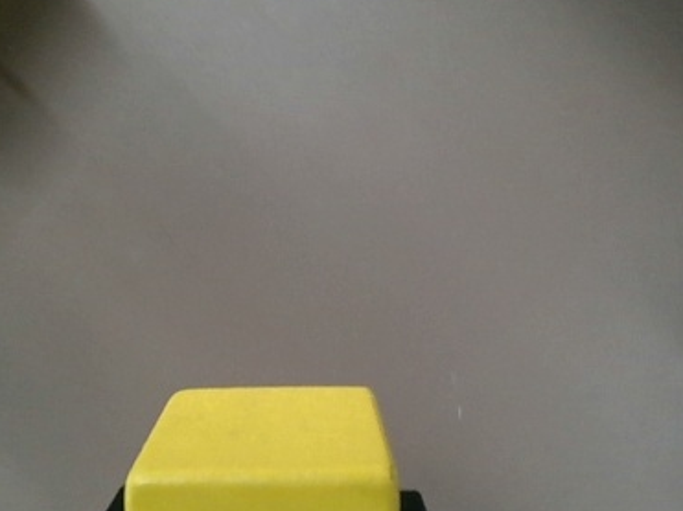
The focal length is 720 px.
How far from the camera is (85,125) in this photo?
61.0 centimetres

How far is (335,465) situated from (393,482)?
0.011 meters

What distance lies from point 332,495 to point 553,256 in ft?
1.649

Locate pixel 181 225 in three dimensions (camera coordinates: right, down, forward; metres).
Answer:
(-0.138, -0.026, 0.611)

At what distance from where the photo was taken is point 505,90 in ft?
1.932

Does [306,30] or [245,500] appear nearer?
[245,500]

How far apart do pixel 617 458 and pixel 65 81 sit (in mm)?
572

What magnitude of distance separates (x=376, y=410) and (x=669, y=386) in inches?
20.40

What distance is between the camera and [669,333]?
1.952 feet

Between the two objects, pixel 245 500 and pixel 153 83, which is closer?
pixel 245 500

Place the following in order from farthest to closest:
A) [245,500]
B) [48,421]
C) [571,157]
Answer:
[48,421], [571,157], [245,500]

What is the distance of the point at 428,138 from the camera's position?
23.42 inches

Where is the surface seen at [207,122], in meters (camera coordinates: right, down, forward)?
(-0.114, -0.113, 0.604)

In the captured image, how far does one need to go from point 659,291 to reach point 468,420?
0.191 meters

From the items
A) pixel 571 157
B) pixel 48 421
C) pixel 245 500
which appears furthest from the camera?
pixel 48 421

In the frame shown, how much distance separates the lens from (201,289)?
0.614 metres

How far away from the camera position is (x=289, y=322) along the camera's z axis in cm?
61.2

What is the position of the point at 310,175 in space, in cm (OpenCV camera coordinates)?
(-2.7, -6.7, 60.2)

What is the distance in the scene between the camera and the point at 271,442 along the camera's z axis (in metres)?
0.141

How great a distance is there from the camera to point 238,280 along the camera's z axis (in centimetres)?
61.2

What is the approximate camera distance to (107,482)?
2.070ft

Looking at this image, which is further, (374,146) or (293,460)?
(374,146)

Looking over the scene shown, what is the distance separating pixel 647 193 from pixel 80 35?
49.3 centimetres
